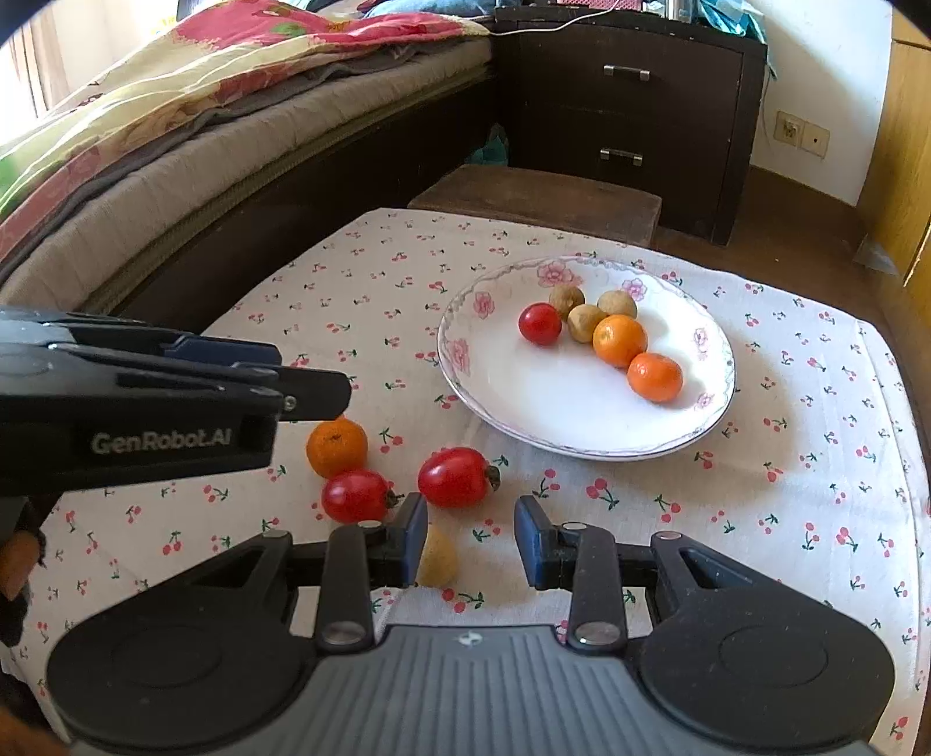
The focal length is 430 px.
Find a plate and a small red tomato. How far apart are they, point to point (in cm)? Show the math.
Plate: at (554, 397), depth ~ 25.6 cm
Small red tomato: at (541, 324), depth ~ 27.5 cm
Offset in the image plane ~ 4.8 cm
Depth offset = 27.5 - 25.6 = 1.9 cm
Total distance = sqrt(offset in the image plane**2 + depth offset**2) = sqrt(4.8**2 + 1.9**2) = 5.2 cm
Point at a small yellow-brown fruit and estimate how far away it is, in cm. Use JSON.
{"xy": [586, 316], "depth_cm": 27.1}
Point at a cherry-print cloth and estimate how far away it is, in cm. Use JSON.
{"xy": [809, 484], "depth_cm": 20.1}
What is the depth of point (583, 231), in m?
0.401
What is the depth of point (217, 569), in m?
0.070
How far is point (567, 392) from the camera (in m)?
0.258
